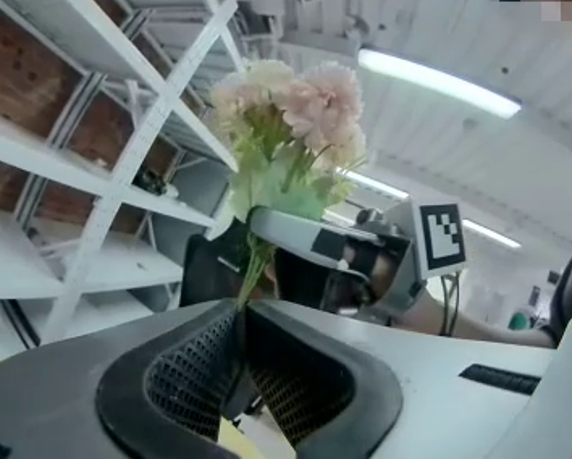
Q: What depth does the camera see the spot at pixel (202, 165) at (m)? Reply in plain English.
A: The z-distance from the camera to the spot at pixel (202, 165) is 1.798 m.
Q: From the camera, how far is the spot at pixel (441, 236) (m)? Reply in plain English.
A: Looking through the camera, the spot at pixel (441, 236) is about 0.193 m away.
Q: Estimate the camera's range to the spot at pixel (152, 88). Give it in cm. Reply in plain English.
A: In this image, the depth of the spot at pixel (152, 88) is roughly 67.2 cm.
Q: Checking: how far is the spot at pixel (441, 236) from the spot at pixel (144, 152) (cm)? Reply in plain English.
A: Between the spot at pixel (441, 236) and the spot at pixel (144, 152), the distance is 93.5 cm.
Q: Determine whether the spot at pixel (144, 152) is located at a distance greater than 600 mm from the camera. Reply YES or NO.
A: YES
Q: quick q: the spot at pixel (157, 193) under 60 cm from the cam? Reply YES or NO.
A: NO
